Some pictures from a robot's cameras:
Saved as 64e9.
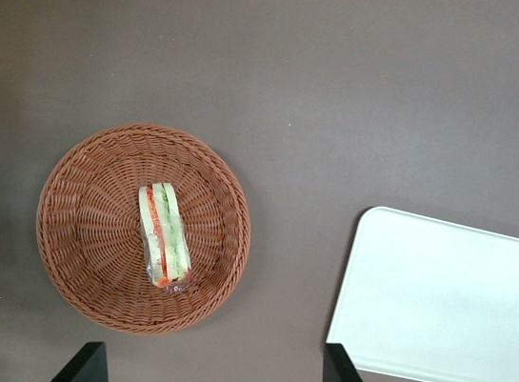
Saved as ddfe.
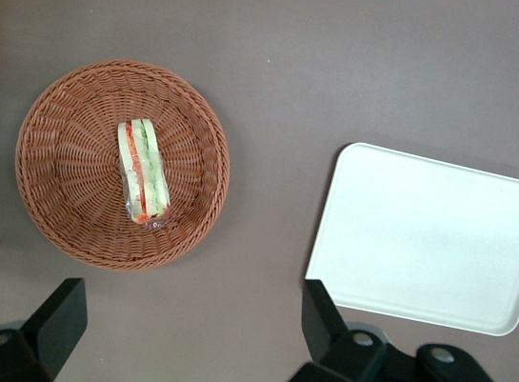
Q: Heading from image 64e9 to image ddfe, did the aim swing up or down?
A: down
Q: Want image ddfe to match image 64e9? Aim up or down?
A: up
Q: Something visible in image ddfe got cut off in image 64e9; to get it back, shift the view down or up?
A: down
